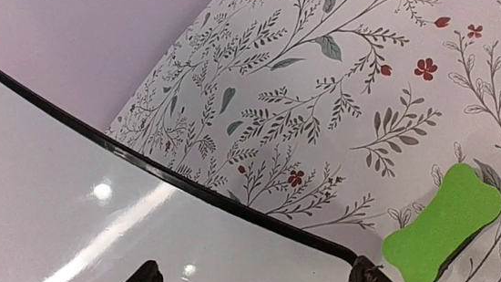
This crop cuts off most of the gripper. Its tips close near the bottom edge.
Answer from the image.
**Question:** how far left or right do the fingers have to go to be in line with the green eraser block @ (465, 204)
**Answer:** Right: 108 millimeters

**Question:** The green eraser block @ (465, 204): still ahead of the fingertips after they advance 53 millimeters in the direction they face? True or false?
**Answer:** False

